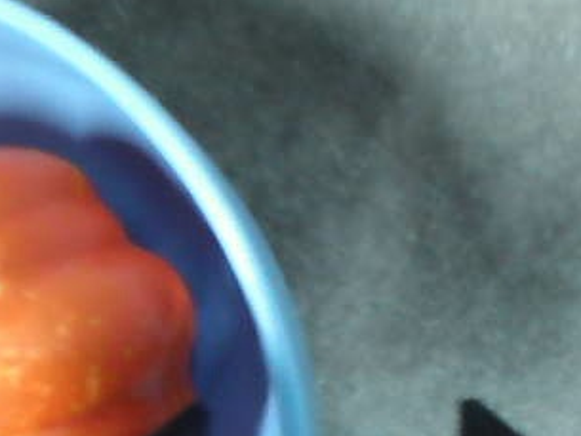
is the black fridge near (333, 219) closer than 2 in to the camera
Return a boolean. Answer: This image doesn't seem to have a black fridge in it.
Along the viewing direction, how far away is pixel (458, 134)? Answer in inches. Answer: Approx. 5.8 in
